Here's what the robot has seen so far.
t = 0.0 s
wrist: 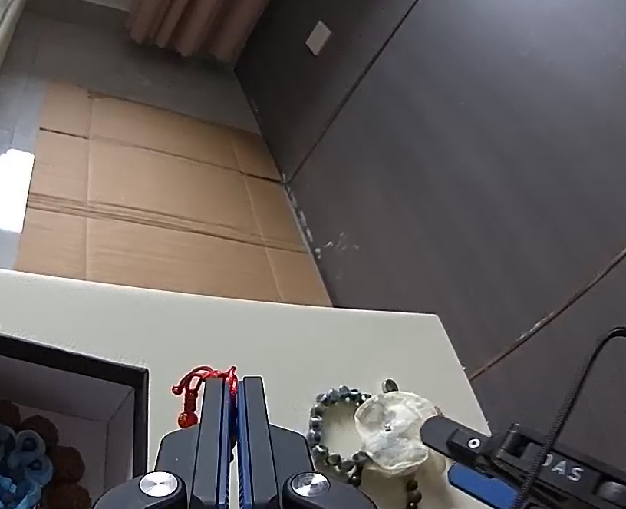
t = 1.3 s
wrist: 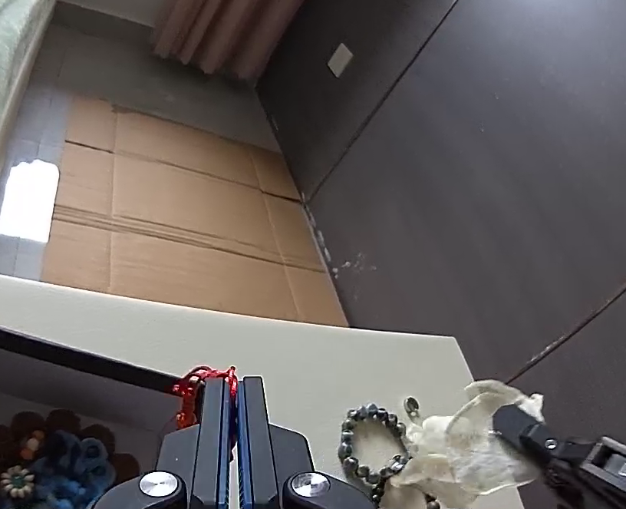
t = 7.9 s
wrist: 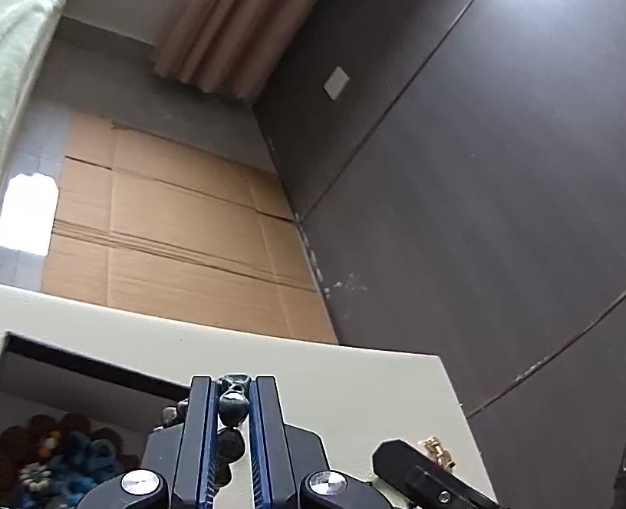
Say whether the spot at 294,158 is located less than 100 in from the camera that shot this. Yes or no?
yes

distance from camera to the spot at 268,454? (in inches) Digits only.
3.4

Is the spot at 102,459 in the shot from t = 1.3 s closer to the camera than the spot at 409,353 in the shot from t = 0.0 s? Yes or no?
yes

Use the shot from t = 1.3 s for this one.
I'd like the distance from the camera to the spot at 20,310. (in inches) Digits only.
8.7

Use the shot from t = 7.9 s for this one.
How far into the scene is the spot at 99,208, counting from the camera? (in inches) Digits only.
38.0

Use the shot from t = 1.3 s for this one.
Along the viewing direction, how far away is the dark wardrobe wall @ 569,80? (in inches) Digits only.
28.8

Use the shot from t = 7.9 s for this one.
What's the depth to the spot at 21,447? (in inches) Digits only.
6.9

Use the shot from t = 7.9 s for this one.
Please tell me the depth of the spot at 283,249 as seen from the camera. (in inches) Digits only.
49.9

